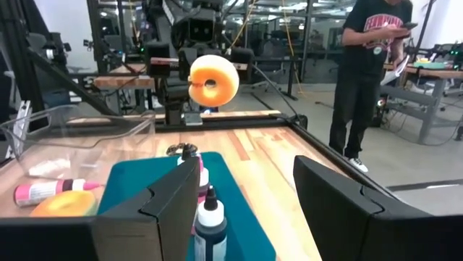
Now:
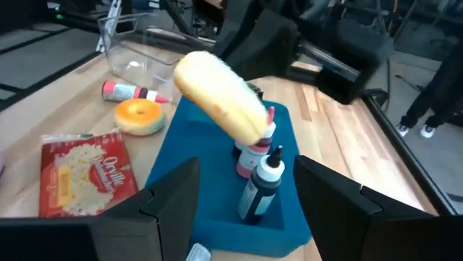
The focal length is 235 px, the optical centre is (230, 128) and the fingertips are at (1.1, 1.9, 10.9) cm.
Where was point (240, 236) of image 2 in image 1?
out of view
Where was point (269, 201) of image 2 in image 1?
[223, 248]
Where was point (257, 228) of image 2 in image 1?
out of view
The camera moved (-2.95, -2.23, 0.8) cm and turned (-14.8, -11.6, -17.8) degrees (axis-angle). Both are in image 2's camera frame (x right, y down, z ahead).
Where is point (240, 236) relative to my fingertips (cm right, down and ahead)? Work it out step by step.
Match in image 1: out of view, so can't triangulate
Depth ≈ 23.4 cm
Right of the camera = (x − centre x) × depth / focal length = (240 − 230) × 23.4 / 235 = 1.0 cm
Down from the camera = (y − centre y) × depth / focal length = (236 − 128) × 23.4 / 235 = 10.8 cm
Offset = (right, down, depth) − fingertips = (1.0, 10.8, 23.4) − (1.1, 1.9, 10.9) = (-0.1, 8.9, 12.5) cm
Is that point where the fingertips would close? no
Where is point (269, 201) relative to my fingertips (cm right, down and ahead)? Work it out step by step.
Match in image 1: (223, 248)
Lens distortion: small
Corrected for the turn = (223, 248) rotated by (14.8, 11.6, 17.8) degrees = (244, 180)
Shift in x = 244 − 269 = -25 px
Pixels from centre = 244 − 230 = 14 px
Depth = (focal length × move right − pixels from centre × move ahead) / shift = (235 × (-2.95) − 14 × 0.8) / (-25) = (-693.25 − 11.2) / (-25) = -704.45 / (-25) = 28.2 cm
Right of the camera = (x − centre x) × depth / focal length = (269 − 230) × 28.2 / 235 = 4.7 cm
Down from the camera = (y − centre y) × depth / focal length = (201 − 128) × 28.2 / 235 = 8.8 cm
Offset = (right, down, depth) − fingertips = (4.7, 8.8, 28.2) − (1.1, 1.9, 10.9) = (3.6, 6.9, 17.3) cm
Is that point where the fingertips would close? no
